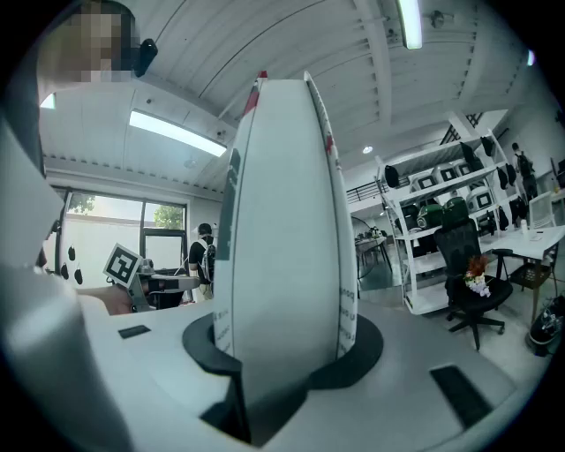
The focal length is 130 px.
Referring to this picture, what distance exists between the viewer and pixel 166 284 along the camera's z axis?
0.657ft

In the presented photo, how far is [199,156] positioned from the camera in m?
1.909

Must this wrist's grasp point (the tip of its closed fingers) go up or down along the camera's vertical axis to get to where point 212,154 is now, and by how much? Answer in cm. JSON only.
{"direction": "up", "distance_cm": 125.7}

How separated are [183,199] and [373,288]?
4.052 meters

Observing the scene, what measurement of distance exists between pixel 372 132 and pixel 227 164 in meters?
2.636

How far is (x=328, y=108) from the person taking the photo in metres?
1.436

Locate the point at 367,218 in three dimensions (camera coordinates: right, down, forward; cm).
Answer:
(494.8, -42.8, 677.2)

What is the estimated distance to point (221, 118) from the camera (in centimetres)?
124.8

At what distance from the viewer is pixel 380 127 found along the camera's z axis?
1.581 metres

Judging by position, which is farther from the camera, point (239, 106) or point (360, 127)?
point (360, 127)

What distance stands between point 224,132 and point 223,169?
2.893ft

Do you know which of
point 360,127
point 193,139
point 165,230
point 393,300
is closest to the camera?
point 193,139

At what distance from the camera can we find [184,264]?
2.451m

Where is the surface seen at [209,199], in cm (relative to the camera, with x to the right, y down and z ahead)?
(-172.7, -65.8, 299.3)

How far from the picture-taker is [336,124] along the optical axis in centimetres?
172.4

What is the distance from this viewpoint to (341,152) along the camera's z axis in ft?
6.656

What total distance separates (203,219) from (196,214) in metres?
0.204

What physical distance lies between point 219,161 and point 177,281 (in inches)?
97.79

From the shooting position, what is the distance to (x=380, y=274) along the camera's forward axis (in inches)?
87.27

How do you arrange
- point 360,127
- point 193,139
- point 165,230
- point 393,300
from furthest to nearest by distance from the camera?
point 165,230 → point 360,127 → point 393,300 → point 193,139

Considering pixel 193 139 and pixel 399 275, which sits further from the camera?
pixel 399 275

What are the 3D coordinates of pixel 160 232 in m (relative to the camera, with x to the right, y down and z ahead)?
(-2.510, 0.138, 2.221)

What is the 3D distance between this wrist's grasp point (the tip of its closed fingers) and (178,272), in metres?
3.259

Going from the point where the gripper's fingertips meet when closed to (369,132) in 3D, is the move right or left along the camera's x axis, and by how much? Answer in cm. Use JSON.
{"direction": "right", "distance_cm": 149.1}

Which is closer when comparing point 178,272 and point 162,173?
point 162,173

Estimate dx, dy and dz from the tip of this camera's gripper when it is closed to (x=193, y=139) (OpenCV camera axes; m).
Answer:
(-1.013, -1.067, 1.135)

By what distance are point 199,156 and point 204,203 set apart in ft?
4.281
